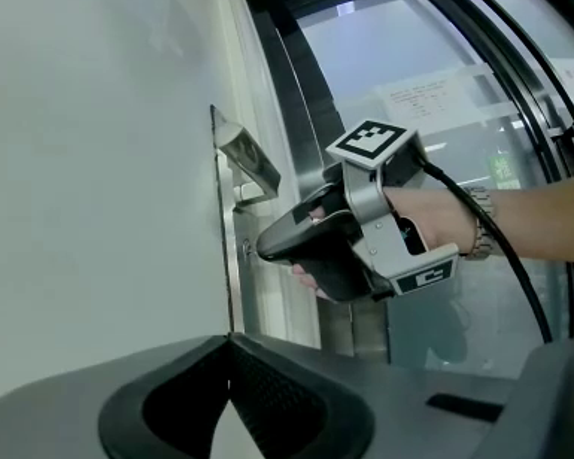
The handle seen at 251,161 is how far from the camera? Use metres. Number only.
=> 0.185
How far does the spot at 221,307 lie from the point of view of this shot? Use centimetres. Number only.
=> 20.9
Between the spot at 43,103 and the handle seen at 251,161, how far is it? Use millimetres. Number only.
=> 154
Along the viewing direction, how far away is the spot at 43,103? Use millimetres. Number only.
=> 64
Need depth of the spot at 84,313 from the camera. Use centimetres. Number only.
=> 7.8
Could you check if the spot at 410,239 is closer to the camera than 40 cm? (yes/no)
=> yes
